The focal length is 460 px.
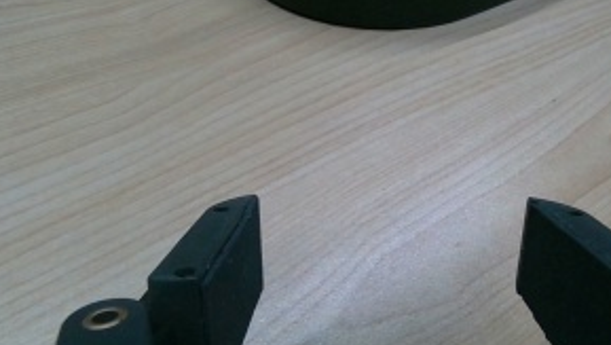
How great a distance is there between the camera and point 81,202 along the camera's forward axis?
0.156 metres

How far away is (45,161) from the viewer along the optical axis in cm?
16.9

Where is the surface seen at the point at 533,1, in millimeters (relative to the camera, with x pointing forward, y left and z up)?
(231, -118, 88)

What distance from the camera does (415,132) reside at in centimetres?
17.1

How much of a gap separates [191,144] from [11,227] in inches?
2.41

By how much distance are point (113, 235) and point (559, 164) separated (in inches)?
5.96

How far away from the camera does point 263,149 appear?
6.62 inches

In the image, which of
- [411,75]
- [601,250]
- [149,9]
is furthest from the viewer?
[149,9]

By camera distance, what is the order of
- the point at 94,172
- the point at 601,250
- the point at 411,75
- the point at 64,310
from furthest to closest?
the point at 411,75 → the point at 94,172 → the point at 64,310 → the point at 601,250

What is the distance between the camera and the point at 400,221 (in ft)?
0.472

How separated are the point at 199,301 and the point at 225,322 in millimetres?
11

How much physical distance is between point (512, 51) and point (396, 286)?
133 millimetres

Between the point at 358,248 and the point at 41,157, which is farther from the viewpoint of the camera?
the point at 41,157

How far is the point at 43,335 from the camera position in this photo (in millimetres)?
125

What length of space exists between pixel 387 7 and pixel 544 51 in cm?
7.3

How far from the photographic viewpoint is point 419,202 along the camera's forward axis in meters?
0.149

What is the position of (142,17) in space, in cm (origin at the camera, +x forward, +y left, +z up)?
(23.2, 7.7, 7.3)

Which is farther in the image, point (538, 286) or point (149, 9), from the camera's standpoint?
point (149, 9)

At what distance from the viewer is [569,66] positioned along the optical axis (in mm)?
194

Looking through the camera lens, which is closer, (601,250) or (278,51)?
(601,250)

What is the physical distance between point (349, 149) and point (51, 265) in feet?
0.331

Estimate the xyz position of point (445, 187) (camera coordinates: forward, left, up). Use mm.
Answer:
(152, -47, -5)

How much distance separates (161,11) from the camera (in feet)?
0.771
